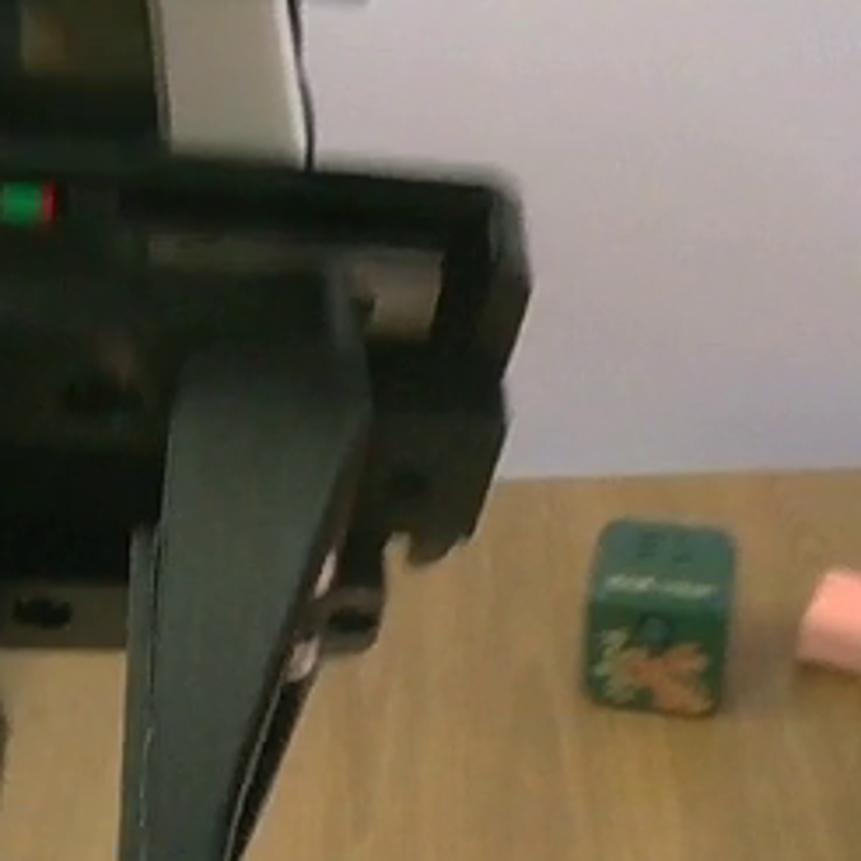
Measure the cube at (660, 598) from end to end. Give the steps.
True size ≈ 7.4 cm
Endpoints: (649, 713), (667, 528)
Apparent size = √((667 − 649)² + (713 − 528)²) = 186 px
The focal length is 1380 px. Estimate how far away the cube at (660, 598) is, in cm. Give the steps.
Distance = focal length × true size / apparent size = 1380 × 7.4 / 186 = 54.9 cm
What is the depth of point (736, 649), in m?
0.59
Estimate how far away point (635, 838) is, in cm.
50.4
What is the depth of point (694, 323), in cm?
70.1
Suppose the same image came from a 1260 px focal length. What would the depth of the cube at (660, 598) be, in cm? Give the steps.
Distance = focal length × true size / apparent size = 1260 × 7.4 / 186 = 50.1 cm
